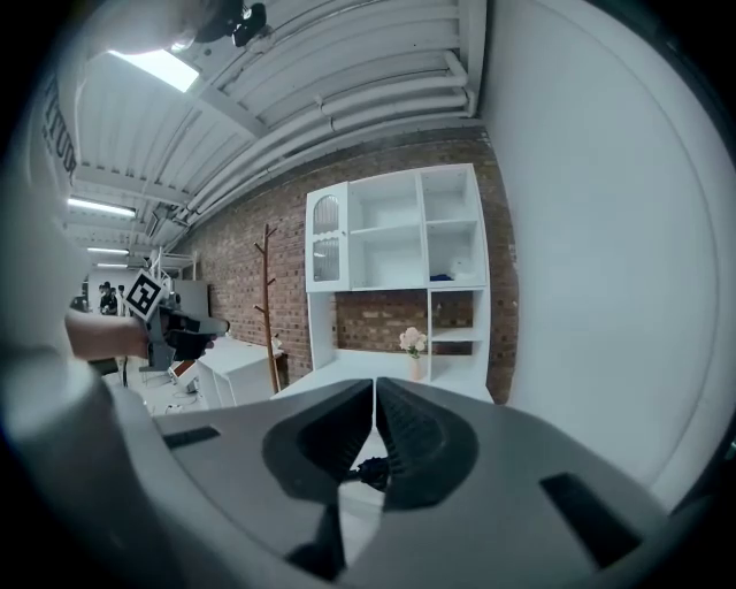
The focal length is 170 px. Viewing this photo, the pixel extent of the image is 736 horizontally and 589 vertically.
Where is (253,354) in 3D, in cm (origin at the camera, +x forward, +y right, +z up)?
(132.1, -106.6, -55.0)

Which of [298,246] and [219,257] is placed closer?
[298,246]

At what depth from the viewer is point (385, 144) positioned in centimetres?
118.2

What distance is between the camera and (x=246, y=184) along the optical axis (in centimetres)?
150.6

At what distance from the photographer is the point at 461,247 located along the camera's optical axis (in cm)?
96.4

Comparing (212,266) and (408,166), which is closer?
(408,166)

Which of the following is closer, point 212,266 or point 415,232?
point 415,232

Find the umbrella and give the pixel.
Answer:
(370, 469)

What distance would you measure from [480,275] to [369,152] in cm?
130.9

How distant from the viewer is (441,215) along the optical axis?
3.307 ft

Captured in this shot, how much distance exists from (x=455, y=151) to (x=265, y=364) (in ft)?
7.440

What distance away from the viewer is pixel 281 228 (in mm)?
1499

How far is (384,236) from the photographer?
99.9 centimetres

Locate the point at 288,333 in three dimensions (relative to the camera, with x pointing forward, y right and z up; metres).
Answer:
(1.489, -0.788, -0.368)

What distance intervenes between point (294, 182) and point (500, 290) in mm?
1987

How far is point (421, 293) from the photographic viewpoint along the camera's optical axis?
112.5cm

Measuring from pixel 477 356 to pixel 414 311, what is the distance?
1.572ft

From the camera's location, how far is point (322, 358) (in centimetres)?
111.1
